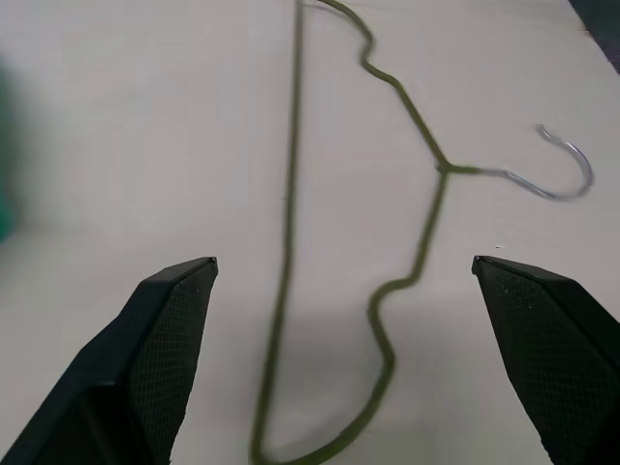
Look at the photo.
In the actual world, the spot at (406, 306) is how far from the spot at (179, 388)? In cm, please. 10.9 cm
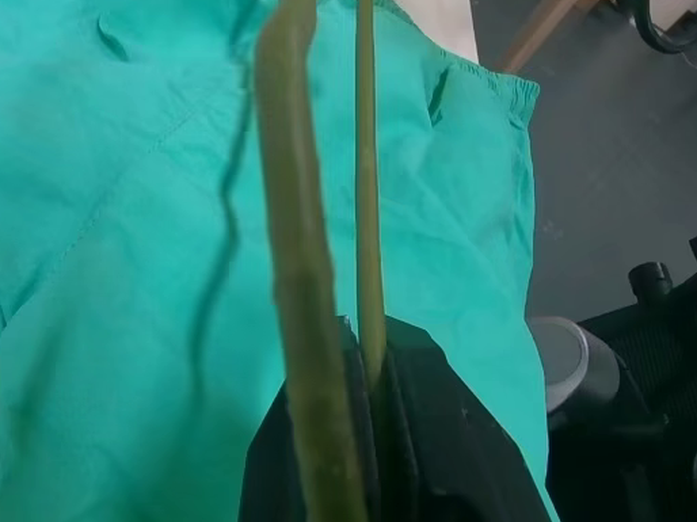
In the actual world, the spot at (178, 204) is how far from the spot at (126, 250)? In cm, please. 2.2 cm
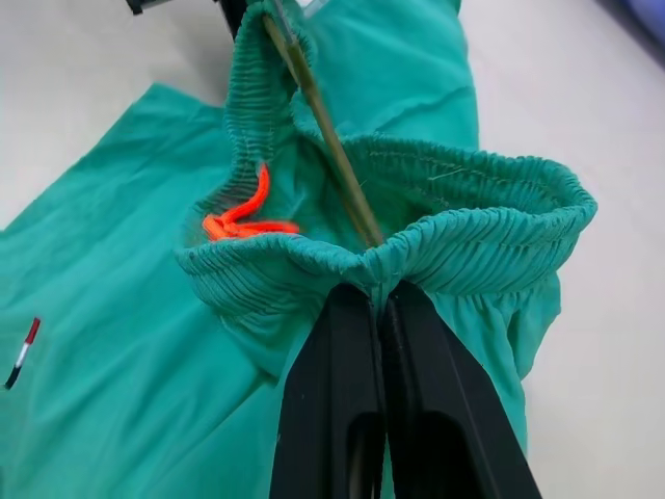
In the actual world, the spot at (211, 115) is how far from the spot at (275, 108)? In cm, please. 4.6 cm
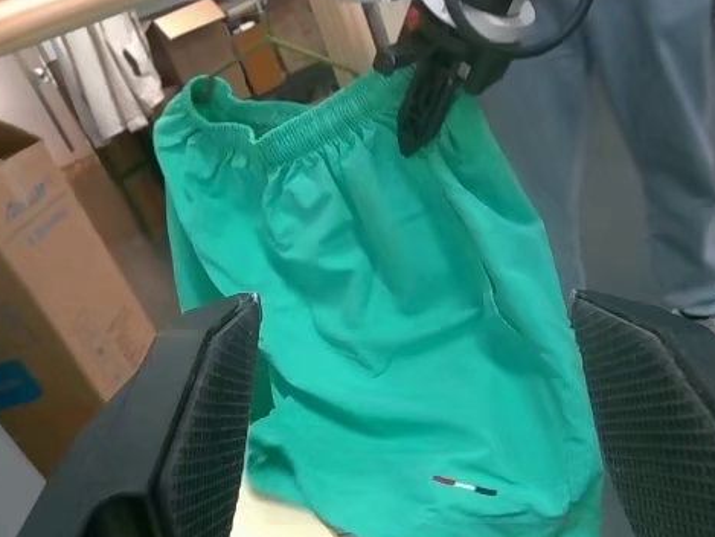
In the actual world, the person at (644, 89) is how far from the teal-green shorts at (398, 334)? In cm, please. 83.9 cm
